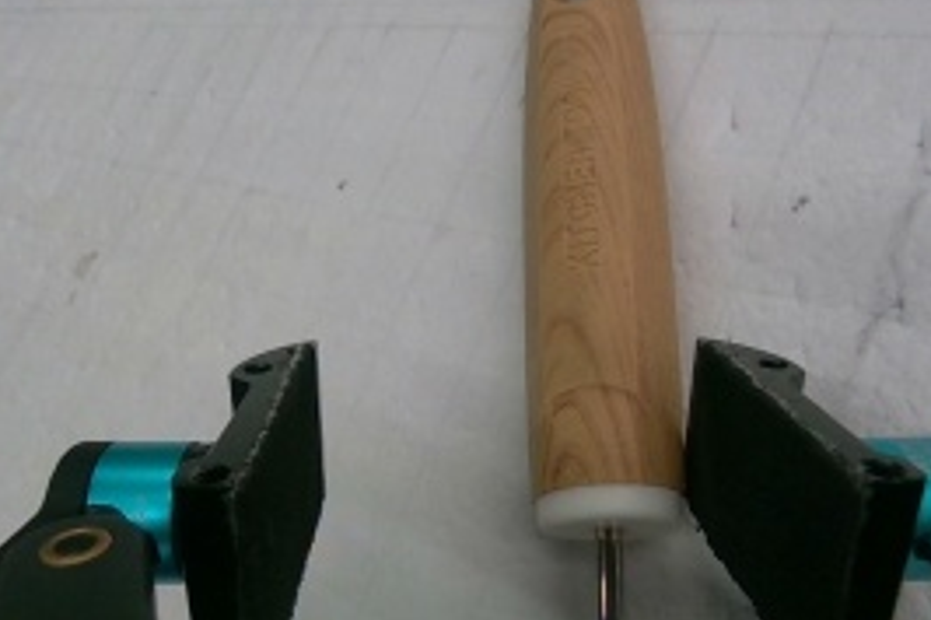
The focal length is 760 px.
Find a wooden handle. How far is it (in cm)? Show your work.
Position in the image: (596, 215)
Endpoints: (526, 245), (670, 245)
Size in pixels = 670 - 526 = 144 px
True size ~ 2.2 cm
Distance from the camera = focal length * true size / size in pixels = 760 * 2.2 / 144 = 11.6 cm
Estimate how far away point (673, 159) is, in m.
0.133
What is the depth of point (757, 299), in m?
0.117
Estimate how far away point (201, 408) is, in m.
0.166
